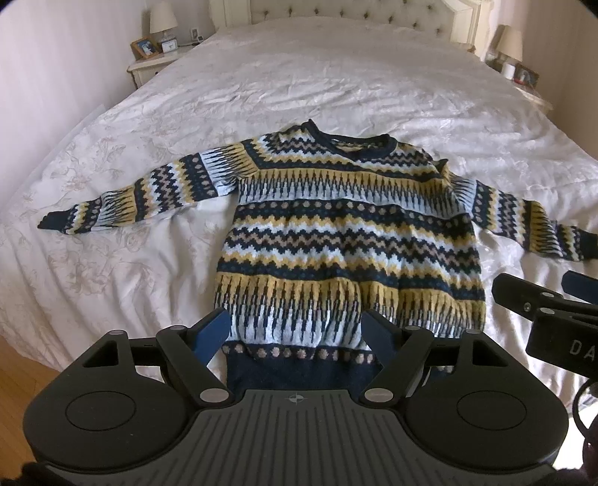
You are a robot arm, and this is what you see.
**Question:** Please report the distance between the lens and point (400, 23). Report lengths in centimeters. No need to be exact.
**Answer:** Somewhere near 121 cm.

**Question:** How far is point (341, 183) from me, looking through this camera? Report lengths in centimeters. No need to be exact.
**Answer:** The depth is 45 cm.

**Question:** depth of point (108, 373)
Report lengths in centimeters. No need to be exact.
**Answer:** That's 6 cm.

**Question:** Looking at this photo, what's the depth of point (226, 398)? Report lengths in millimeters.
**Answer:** Roughly 60 mm from the viewpoint.

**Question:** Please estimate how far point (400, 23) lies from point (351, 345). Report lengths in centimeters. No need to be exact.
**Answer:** 186 cm or so.

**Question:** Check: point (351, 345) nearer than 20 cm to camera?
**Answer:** No

